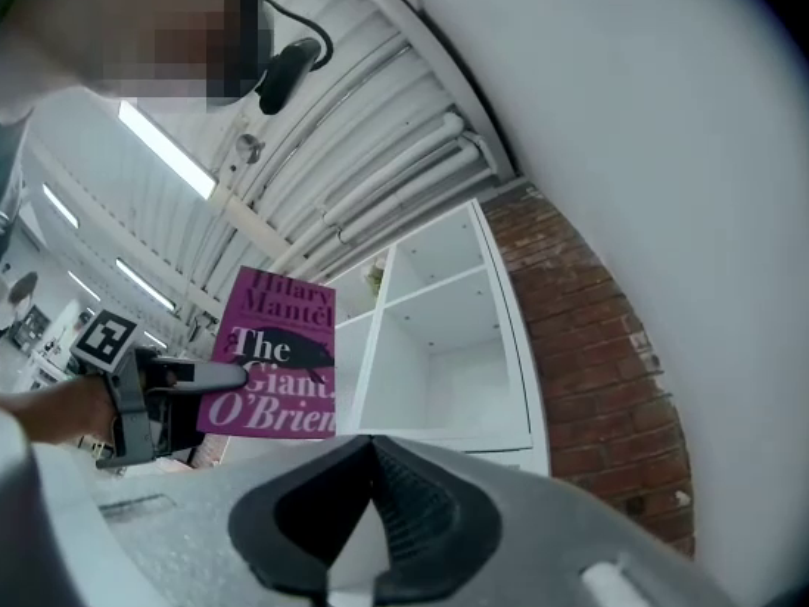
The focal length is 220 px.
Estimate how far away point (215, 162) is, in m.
1.44
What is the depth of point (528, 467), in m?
0.19
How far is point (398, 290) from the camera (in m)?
0.65
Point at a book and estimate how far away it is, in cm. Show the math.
Position in the image: (276, 329)
Opposite edges: (213, 349), (334, 358)
Size in the image = √((334 - 213)² + (358 - 349)²) = 121 px
Real size ≈ 15.9 cm
Depth = focal length · real size / size in the image = 220 · 15.9 / 121 = 28.9 cm
